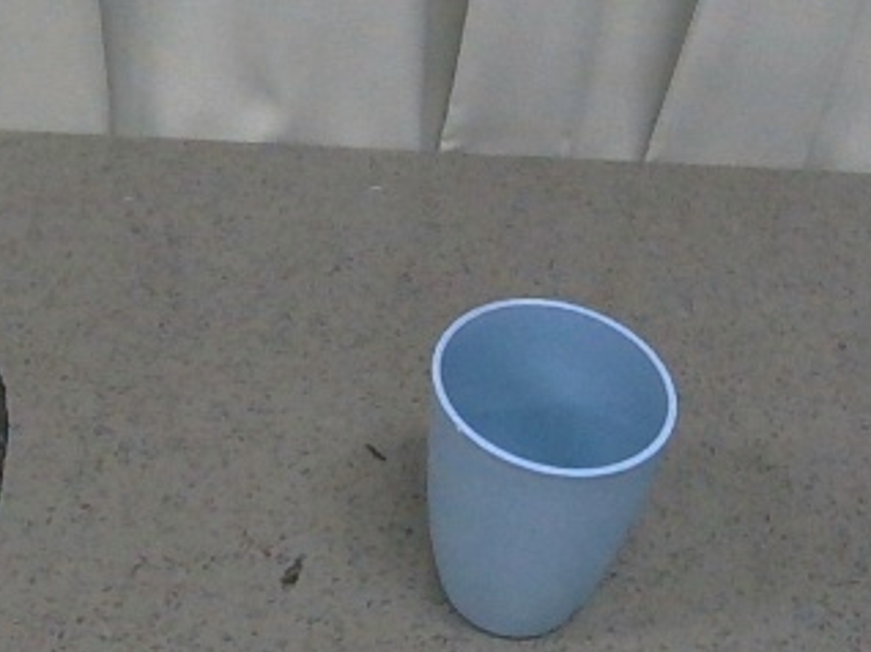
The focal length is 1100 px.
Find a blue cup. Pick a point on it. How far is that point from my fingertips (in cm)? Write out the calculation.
Where the fingertips would meet: pixel (462, 390), depth ≈ 10.2 cm
Blue cup: pixel (557, 401), depth ≈ 40.0 cm
Forward = object depth - fingertip depth = 40.0 - 10.2 = 29.8 cm
Right of the fingertips ≈ 6.5 cm
Down from the fingertips ≈ 5.8 cm
Total distance = sqrt(forward^2 + right^2 + down^2) = sqrt(29.8^2 + 6.5^2 + 5.8^2) = 31.0 cm
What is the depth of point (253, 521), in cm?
42.6
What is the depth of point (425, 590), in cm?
40.6
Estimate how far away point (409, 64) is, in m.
0.636
